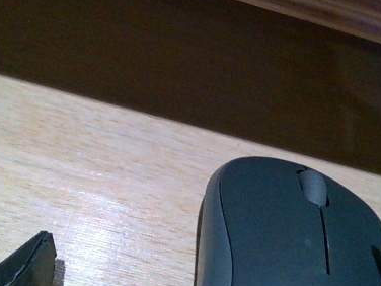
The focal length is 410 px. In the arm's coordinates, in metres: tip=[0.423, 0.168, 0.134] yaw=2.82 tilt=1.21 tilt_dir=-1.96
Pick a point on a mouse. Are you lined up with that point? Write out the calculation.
Mouse: at (294, 285)
Going straight down, the gripper lands at: (211, 251)
Gap right in the picture ≈ 0.018 m
Gap up in the picture ≈ -0.010 m
Picture right, in the arm's axes = (cos(yaw), sin(yaw)) = (cos(2.82), sin(2.82)) = (-0.949, 0.316)
Picture up, in the arm's axes = (-sin(yaw), cos(yaw)) = (-0.316, -0.949)
Move = gap right × picture right + gap up × picture up = 0.018 × (-0.949, 0.316) + (-0.010) × (-0.316, -0.949) = (-0.014, 0.015) m
Goal = tip + move = (0.423, 0.168) + (-0.014, 0.015) = (0.409, 0.183) m
Length of the move = √((-0.014)² + 0.015²) = 0.021 m
Lined up (within 0.02 m)? 0.021 ≥ 0.02, so no
